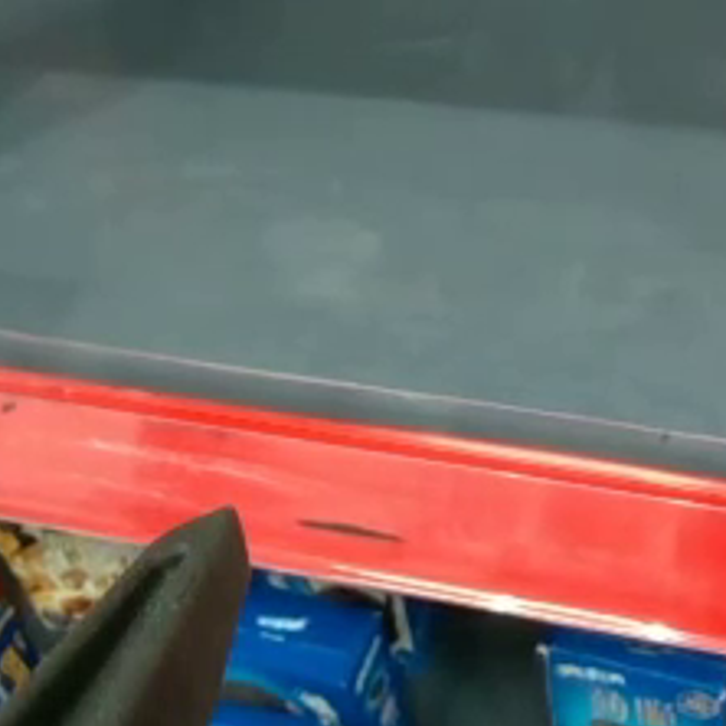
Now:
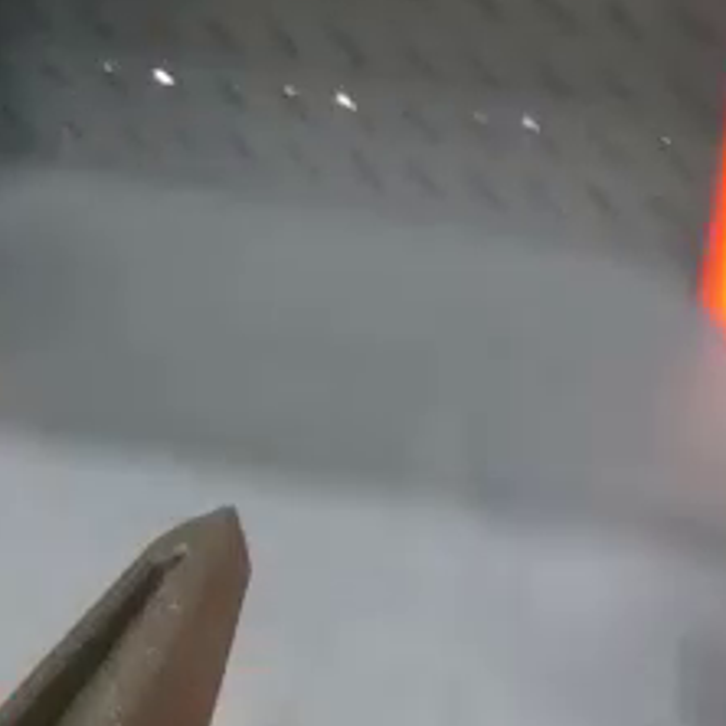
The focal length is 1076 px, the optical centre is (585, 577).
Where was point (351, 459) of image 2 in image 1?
[495, 71]
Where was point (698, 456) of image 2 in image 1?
out of view
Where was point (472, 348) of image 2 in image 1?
out of view
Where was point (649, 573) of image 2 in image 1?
out of view
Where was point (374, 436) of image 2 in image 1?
[519, 55]
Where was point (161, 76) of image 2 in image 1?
out of view
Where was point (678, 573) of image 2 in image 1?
out of view
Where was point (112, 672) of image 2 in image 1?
on the gripper
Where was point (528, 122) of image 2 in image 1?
out of view
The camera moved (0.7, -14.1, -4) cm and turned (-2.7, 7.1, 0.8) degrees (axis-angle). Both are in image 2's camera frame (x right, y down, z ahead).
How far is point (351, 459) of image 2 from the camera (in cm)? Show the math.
Match in image 1: (495, 71)
Lens distortion: small
With the camera's turn undone = (495, 71) rotated by (2.7, -7.1, -0.8) degrees = (347, -1)
Disparity in y = -1 - 459 = -460 px
Pixels from centre = -1 - 577 = -578 px
Depth = (focal length × move down - pixels from centre × move ahead) / disparity = (1076 × (-14.1) - (-578) × (-4)) / (-460) = (-15171.6 - 2312) / (-460) = -17483.6 / (-460) = 38.0 cm
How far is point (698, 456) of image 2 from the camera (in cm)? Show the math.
Match in image 1: out of view, so can't triangulate
Estimated depth ≈ 38.9 cm
